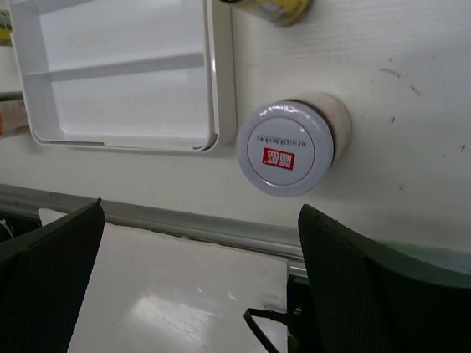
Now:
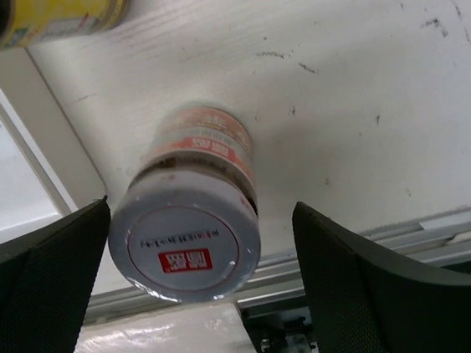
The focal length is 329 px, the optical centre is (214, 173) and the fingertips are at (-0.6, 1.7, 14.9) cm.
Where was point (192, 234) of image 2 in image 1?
[290, 140]
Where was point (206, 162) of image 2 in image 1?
[316, 109]
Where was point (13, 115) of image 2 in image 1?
[213, 56]
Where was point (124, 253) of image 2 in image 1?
[245, 140]
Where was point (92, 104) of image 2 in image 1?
[253, 72]
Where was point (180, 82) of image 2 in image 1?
[318, 74]
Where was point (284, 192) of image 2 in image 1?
[362, 184]
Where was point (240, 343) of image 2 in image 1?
[277, 298]
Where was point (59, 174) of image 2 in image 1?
[219, 109]
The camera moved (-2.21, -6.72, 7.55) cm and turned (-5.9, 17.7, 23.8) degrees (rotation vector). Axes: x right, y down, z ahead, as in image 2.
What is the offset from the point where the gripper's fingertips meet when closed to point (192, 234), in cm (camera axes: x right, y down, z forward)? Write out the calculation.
Same point in image 1: (290, 140)
Lens distortion: small
Without the rotation = (290, 140) rotated by (5.9, -17.7, -23.8) degrees = (163, 100)
Shift in y = 100 − 234 = -134 px
Pixels from centre = 100 − 173 = -73 px
Depth = (focal length × move down − pixels from centre × move ahead) / shift = (329 × (-6.72) − (-73) × 7.55) / (-134) = (-2210.88 − (-551.15)) / (-134) = -1659.73 / (-134) = 12.4 cm
Right of the camera = (x − centre x) × depth / focal length = (192 − 214) × 12.4 / 329 = -0.8 cm
Down from the camera = (y − centre y) × depth / focal length = (234 − 173) × 12.4 / 329 = 2.3 cm
Offset = (right, down, depth) − fingertips = (-0.8, 2.3, 12.4) − (-0.6, 1.7, 14.9) = (-0.2, 0.6, -2.5) cm
Is that point where the fingertips would close? maybe
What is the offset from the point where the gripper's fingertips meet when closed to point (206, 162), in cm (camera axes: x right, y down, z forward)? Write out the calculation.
Same point in image 1: (316, 109)
Lens distortion: small
Without the rotation = (316, 109) rotated by (5.9, -17.7, -23.8) degrees = (174, 61)
Shift in y = 61 − 162 = -101 px
Pixels from centre = 61 − 173 = -112 px
Depth = (focal length × move down − pixels from centre × move ahead) / shift = (329 × (-6.72) − (-112) × 7.55) / (-101) = (-2210.88 − (-845.6)) / (-101) = -1365.28 / (-101) = 13.5 cm
Right of the camera = (x − centre x) × depth / focal length = (206 − 214) × 13.5 / 329 = -0.3 cm
Down from the camera = (y − centre y) × depth / focal length = (162 − 173) × 13.5 / 329 = -0.5 cm
Offset = (right, down, depth) − fingertips = (-0.3, -0.5, 13.5) − (-0.6, 1.7, 14.9) = (0.3, -2.2, -1.4) cm
Is that point where the fingertips would close? no
